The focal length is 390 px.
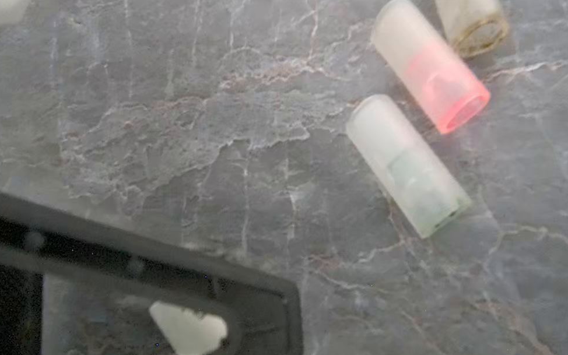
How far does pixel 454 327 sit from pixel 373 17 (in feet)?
0.294

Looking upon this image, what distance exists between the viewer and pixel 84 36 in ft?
0.540

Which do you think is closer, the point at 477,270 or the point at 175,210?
the point at 477,270

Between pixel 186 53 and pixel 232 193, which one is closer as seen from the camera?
pixel 232 193

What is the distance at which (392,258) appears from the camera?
0.106 m

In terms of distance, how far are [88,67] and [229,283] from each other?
0.122 m

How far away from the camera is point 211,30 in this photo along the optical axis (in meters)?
0.146

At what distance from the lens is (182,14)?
0.152 m

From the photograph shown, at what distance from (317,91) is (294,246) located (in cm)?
4.6

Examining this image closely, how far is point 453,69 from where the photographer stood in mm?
100

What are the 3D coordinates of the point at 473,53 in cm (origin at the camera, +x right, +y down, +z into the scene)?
(5.5, -3.3, 11.2)

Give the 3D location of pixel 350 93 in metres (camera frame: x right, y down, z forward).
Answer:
(0.021, -0.024, 0.123)

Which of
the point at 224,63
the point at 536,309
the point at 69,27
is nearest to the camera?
the point at 536,309

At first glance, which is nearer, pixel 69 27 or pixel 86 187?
pixel 86 187

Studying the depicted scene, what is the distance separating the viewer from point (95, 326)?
0.129m

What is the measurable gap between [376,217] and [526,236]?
38mm

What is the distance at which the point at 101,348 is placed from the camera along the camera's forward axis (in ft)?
0.413

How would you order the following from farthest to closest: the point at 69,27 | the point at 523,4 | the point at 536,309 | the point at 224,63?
the point at 69,27, the point at 224,63, the point at 523,4, the point at 536,309

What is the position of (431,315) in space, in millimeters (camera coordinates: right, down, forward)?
(38, 33, 99)

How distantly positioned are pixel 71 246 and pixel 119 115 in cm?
9.3

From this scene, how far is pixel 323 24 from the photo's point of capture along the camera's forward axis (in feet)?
0.433

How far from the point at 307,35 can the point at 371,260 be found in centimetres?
7.2

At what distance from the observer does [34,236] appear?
62 mm
